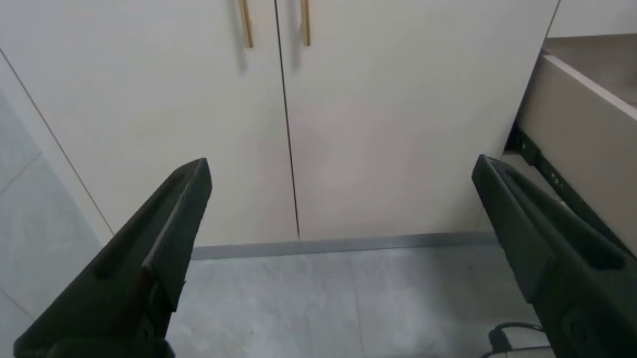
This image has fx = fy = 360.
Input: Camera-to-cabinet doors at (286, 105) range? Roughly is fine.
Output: around 0.59 meters
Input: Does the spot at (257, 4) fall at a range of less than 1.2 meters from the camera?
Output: yes
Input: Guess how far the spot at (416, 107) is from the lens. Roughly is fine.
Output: around 0.61 meters
